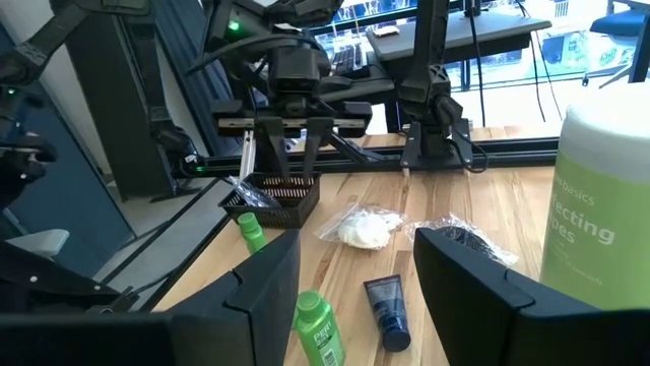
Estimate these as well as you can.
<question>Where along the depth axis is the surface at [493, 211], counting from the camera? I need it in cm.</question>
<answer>Roughly 47.7cm from the viewpoint.</answer>
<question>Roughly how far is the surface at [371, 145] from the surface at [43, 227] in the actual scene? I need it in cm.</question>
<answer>That's roughly 198.6cm.</answer>
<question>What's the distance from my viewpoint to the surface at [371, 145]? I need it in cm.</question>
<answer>Close to 75.8cm.</answer>
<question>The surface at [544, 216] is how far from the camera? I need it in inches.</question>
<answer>Its depth is about 17.6in.</answer>
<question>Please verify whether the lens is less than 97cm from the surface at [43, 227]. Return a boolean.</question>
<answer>false</answer>
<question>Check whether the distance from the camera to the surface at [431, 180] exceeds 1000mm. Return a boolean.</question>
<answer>false</answer>
